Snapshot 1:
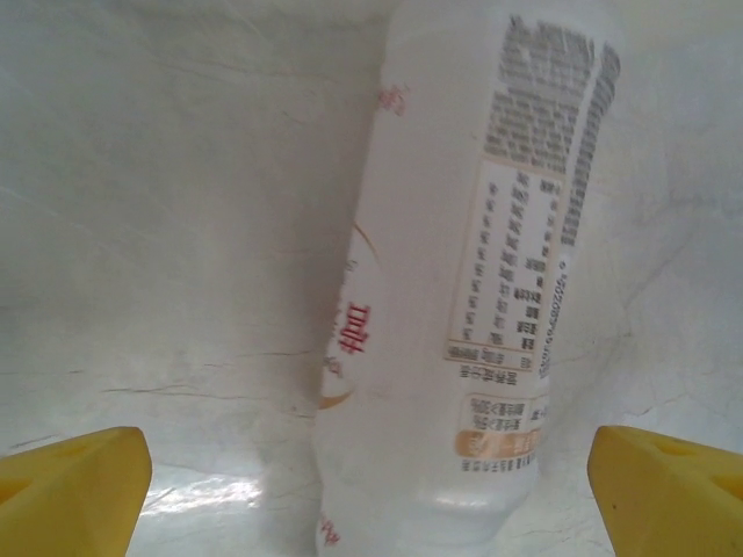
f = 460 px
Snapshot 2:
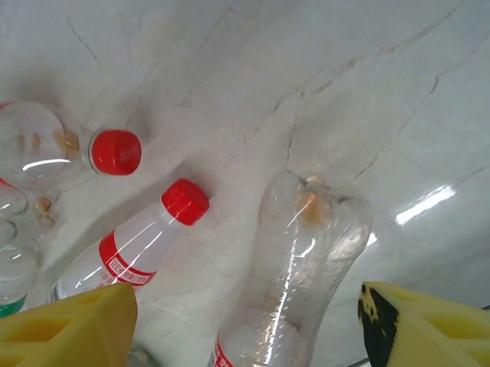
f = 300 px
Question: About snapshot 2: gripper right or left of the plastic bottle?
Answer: Right

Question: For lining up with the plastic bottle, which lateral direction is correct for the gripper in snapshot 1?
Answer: Right

